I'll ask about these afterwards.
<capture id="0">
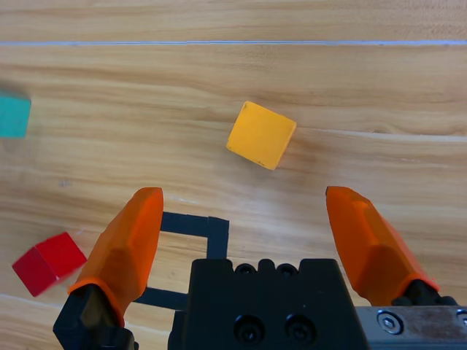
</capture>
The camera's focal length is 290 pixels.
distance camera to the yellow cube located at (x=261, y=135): 8 inches
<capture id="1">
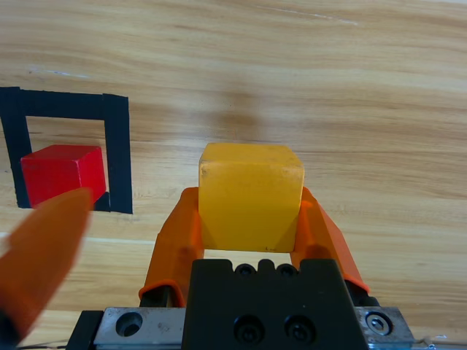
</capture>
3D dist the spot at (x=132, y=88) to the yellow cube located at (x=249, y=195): 6 inches
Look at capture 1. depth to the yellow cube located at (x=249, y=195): 5 inches
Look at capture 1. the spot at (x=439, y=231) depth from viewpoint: 11 inches
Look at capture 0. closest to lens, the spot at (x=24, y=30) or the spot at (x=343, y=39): The spot at (x=343, y=39)
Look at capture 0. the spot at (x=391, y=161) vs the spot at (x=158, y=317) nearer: The spot at (x=391, y=161)
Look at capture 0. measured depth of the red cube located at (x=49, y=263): 11 inches
